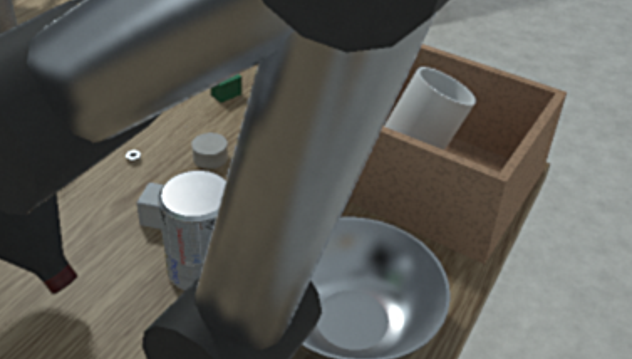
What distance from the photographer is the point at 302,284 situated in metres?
0.471

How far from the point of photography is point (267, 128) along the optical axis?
36.5 centimetres

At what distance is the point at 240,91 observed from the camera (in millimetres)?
1031

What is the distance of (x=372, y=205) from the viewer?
0.853m

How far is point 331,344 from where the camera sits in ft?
2.330

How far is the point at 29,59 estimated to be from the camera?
382 mm

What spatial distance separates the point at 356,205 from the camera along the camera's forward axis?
0.868 metres

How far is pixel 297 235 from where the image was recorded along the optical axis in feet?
1.363

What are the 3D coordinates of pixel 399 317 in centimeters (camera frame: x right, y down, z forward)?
(8.4, 13.8, 73.6)

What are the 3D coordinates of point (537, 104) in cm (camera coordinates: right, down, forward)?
(26.9, -9.1, 87.7)

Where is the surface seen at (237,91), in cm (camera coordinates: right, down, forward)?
(-11.4, -12.7, 102.6)

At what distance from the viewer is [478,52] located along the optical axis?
2.686 meters

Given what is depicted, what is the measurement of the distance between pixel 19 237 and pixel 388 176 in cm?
39.1
